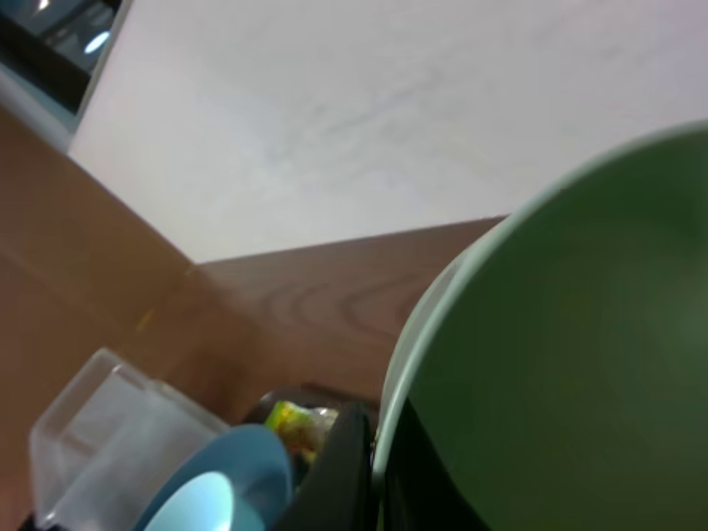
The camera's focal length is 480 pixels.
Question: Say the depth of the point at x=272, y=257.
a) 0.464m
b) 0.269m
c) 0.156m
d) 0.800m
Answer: d

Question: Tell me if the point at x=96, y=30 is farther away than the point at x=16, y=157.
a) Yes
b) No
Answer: b

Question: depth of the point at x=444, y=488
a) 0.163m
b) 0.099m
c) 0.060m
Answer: c

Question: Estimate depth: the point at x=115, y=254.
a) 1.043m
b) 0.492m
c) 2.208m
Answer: a

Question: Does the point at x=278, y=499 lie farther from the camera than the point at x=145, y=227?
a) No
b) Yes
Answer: a

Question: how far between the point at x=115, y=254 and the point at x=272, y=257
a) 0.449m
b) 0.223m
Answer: a

